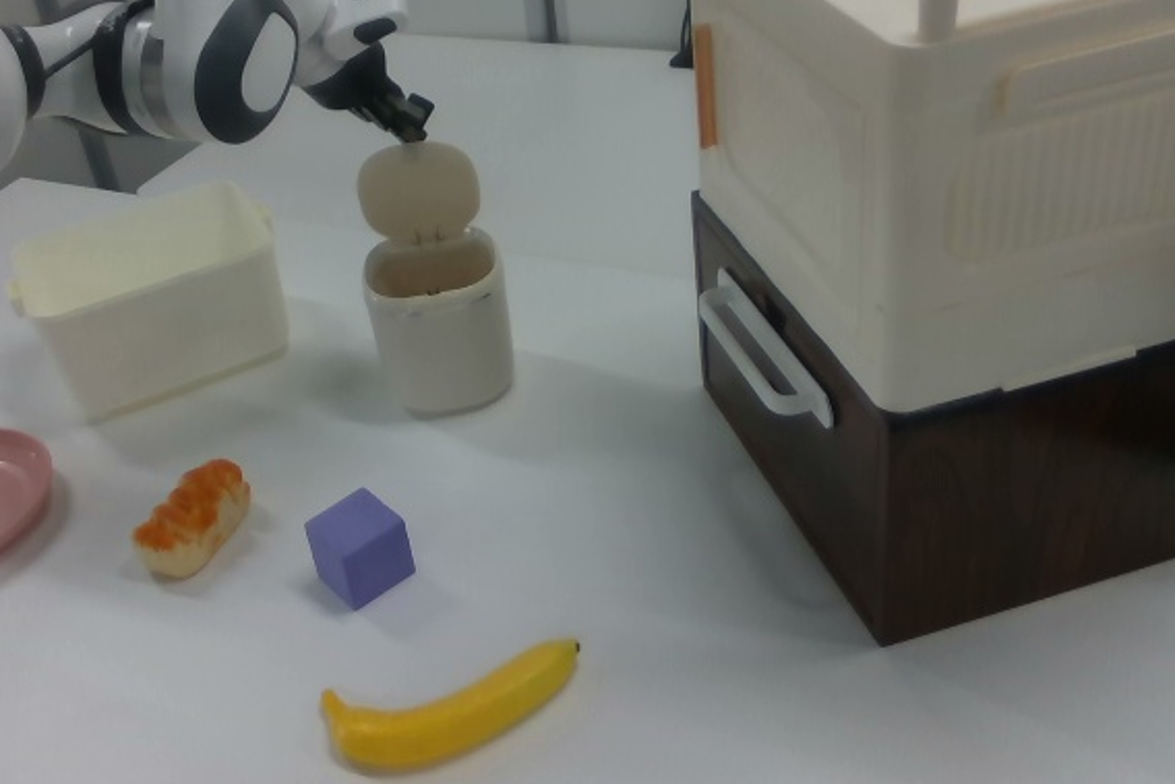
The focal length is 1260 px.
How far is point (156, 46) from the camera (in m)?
0.87
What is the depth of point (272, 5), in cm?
88.5
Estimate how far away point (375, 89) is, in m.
1.04
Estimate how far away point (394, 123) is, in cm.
111.3
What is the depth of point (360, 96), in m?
1.04
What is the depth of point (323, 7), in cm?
95.1
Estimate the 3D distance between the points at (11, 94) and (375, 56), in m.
0.39
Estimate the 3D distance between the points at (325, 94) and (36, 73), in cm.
24.0
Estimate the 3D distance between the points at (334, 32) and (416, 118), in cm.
12.9
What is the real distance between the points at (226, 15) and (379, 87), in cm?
20.0
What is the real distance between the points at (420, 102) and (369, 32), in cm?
10.7
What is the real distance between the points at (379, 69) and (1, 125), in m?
0.40
